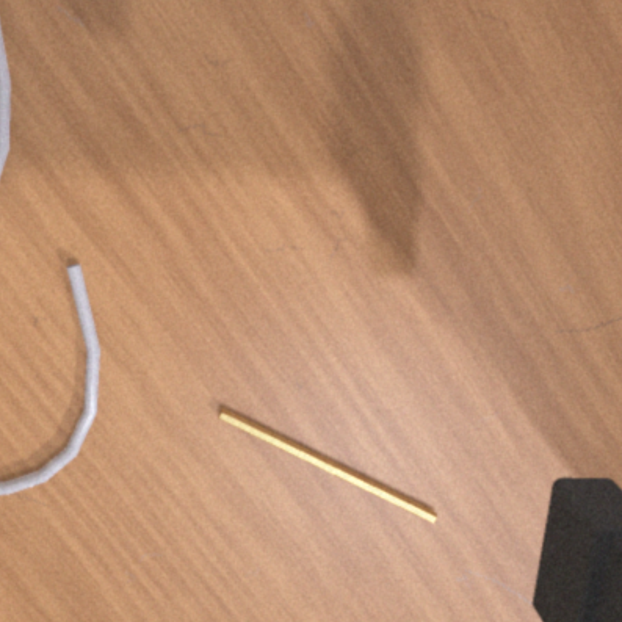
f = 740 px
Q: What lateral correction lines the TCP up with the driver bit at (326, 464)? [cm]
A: 3.0 cm to the right
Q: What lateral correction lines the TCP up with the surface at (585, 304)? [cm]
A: 9.6 cm to the right
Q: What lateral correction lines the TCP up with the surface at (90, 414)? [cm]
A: 3.4 cm to the left
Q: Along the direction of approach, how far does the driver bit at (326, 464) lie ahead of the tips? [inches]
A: approximately 3.0 in
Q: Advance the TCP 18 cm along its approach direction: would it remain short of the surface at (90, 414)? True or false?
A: false
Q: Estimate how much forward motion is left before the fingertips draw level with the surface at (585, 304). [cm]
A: approximately 7.8 cm
